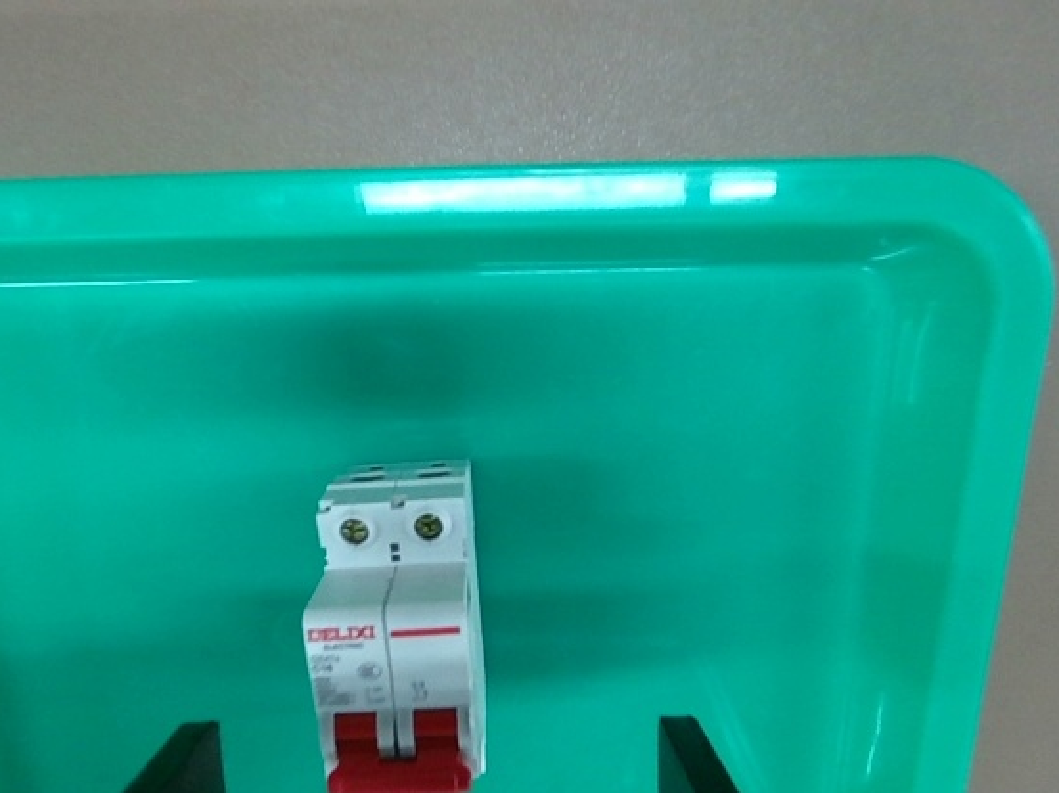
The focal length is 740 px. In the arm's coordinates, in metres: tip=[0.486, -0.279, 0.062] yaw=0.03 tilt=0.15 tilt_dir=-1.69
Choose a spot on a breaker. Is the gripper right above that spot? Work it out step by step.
Breaker: pixel (393, 613)
Going straight down, the gripper lands at: (442, 716)
Offset right in the image ≈ -0.010 m
Offset up in the image ≈ 0.024 m
Image right, in the arm's axes = (cos(yaw), sin(yaw)) = (cos(0.03), sin(0.03)) = (1.000, 0.030)
Image up, in the arm's axes = (-sin(yaw), cos(yaw)) = (-0.030, 1.000)
Move = offset right * image right + offset up * image up = -0.010 * (1.000, 0.030) + 0.024 * (-0.030, 1.000) = (-0.011, 0.024) m
New position = tip + move = (0.486, -0.279) + (-0.011, 0.024) = (0.475, -0.255) m
Length of the move = sqrt((-0.011)^2 + 0.024^2) = 0.026 m
Lined up (within 0.02 m)? 0.026 >= 0.02, so no
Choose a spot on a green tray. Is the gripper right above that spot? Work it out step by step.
Green tray: pixel (734, 387)
Going straight down, the gripper lands at: (442, 716)
Offset right in the image ≈ 0.080 m
Offset up in the image ≈ 0.065 m
Image right, in the arm's axes = (cos(yaw), sin(yaw)) = (cos(0.03), sin(0.03)) = (1.000, 0.030)
Image up, in the arm's axes = (-sin(yaw), cos(yaw)) = (-0.030, 1.000)
Move = offset right * image right + offset up * image up = 0.080 * (1.000, 0.030) + 0.065 * (-0.030, 1.000) = (0.078, 0.067) m
New position = tip + move = (0.486, -0.279) + (0.078, 0.067) = (0.564, -0.212) m
Length of the move = sqrt(0.078^2 + 0.067^2) = 0.103 m
Lined up (within 0.02 m)? 0.103 >= 0.02, so no
